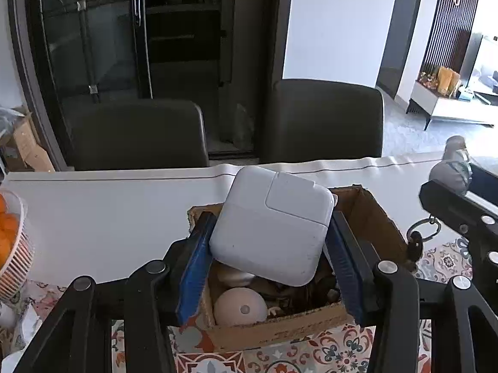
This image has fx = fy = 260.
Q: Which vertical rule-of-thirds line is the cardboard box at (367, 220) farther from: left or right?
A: left
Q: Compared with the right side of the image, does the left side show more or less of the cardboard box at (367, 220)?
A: less
